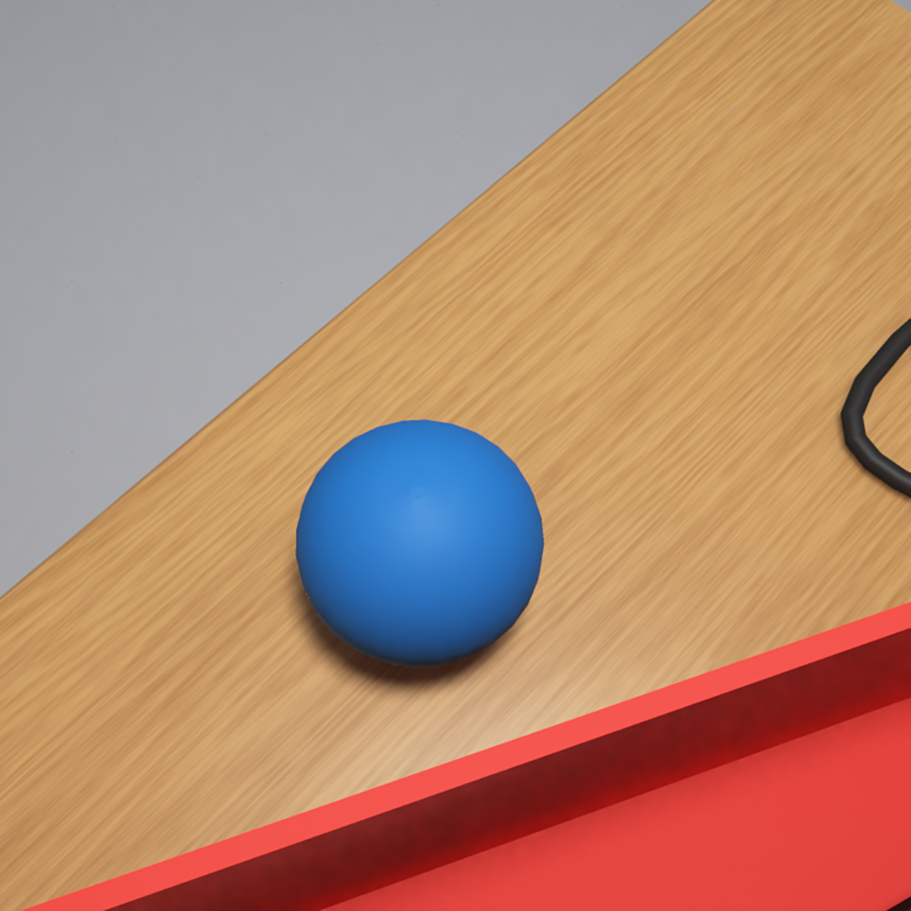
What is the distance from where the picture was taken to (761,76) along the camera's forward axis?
43.1cm

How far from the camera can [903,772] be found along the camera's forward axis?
321mm

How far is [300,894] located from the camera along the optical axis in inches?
10.32

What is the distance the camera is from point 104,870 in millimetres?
312

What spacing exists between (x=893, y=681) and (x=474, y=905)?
0.121 metres

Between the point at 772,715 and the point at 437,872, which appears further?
the point at 437,872

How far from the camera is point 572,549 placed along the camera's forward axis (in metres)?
0.351

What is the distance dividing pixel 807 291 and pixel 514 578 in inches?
6.49

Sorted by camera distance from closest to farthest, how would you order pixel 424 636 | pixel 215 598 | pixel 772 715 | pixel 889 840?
pixel 772 715, pixel 424 636, pixel 889 840, pixel 215 598

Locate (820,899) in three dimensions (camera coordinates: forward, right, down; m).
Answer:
(0.307, 0.096, 0.116)

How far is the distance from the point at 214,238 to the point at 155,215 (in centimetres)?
7.6

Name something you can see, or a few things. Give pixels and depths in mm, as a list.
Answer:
- ball [419, 543]: 283 mm

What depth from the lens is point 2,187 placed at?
1329mm

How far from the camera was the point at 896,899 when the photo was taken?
0.307 m

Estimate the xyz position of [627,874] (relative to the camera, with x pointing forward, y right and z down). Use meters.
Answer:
(0.309, 0.045, 0.111)

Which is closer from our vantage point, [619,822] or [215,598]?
[619,822]

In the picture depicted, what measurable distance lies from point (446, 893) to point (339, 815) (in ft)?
0.389

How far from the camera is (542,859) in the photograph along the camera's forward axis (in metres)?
0.311
